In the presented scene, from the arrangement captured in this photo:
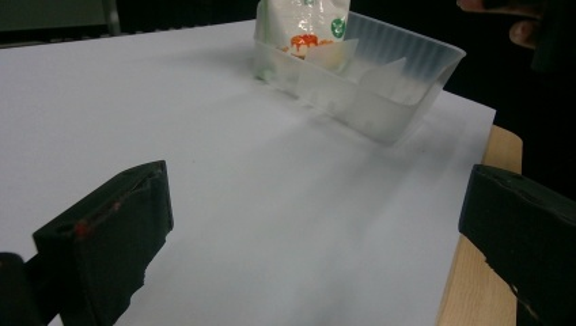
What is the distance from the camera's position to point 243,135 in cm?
29.1

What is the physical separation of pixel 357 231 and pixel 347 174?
6.6 cm

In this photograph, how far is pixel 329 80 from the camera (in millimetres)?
326

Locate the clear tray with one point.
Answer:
[381,102]

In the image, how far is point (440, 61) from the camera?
366 mm

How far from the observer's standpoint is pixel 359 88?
30.5 cm

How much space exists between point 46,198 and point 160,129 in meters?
0.11

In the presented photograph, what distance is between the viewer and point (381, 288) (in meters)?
0.18

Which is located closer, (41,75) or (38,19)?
(41,75)

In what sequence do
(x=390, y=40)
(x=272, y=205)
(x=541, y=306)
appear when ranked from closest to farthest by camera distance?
(x=541, y=306) < (x=272, y=205) < (x=390, y=40)

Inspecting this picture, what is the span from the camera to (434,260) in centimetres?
21.0

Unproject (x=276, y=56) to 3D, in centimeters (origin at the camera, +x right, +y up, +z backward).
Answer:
(-1.4, 13.0, -35.9)

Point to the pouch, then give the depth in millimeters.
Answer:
(303, 26), 380 millimeters

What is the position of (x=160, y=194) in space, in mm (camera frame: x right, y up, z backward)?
(-33, -8, -77)

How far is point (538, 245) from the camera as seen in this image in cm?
6.2

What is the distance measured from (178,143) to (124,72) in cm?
15.7

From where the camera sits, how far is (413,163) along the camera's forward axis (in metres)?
0.30

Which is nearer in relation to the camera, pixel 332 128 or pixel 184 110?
pixel 184 110

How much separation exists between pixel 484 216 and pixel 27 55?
45.9 cm
